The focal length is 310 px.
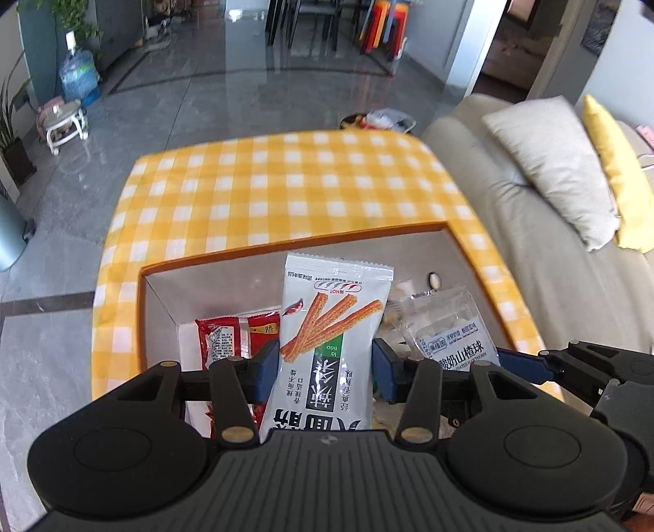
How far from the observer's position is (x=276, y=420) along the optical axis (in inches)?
5.12

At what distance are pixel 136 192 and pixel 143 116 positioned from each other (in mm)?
1290

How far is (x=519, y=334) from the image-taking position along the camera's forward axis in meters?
0.36

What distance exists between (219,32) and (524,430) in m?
3.63

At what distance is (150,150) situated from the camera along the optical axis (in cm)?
108.8

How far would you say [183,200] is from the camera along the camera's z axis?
404 millimetres

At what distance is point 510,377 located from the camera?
80 mm

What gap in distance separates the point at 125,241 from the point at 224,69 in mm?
1948

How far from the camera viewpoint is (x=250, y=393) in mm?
96

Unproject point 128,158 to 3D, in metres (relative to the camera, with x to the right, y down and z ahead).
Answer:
(-0.868, -0.502, 1.046)

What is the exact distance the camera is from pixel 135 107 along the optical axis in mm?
1306

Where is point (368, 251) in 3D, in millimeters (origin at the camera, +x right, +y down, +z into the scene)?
(37, -22, 291)

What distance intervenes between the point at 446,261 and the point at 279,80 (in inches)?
71.96

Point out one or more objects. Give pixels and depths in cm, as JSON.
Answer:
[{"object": "checked tablecloth", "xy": [286, 184], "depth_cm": 44.7}, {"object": "white spicy-stick packet", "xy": [327, 327], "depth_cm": 15.0}, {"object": "orange-rimmed box", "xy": [152, 287], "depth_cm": 23.3}]

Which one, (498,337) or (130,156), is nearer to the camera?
(498,337)

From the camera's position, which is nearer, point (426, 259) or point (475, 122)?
point (426, 259)

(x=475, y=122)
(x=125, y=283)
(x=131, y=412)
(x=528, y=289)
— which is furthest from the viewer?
(x=475, y=122)

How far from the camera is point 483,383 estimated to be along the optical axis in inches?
3.05
